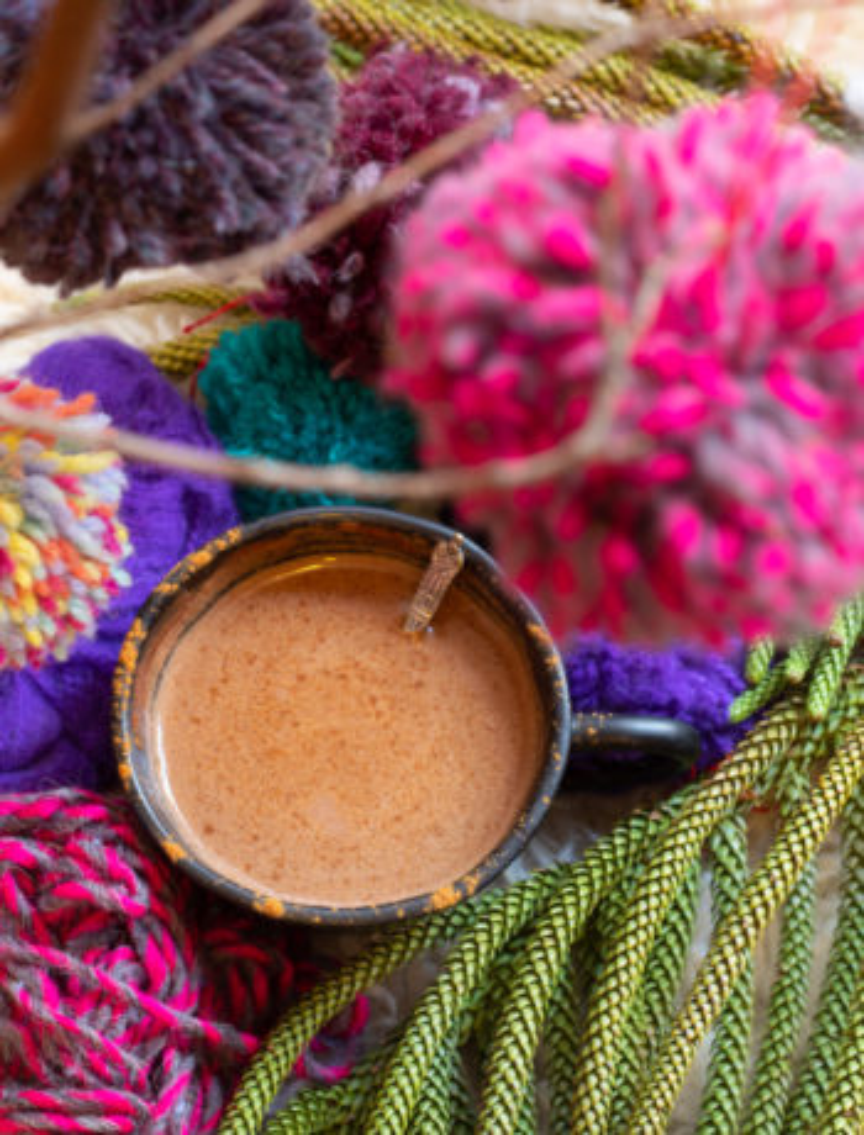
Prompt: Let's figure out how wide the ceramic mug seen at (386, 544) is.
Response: 0.087 m

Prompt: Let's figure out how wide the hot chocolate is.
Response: 0.082 m

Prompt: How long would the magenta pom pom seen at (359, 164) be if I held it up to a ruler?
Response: 0.061 m

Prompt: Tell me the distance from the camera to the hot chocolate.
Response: 0.398 m

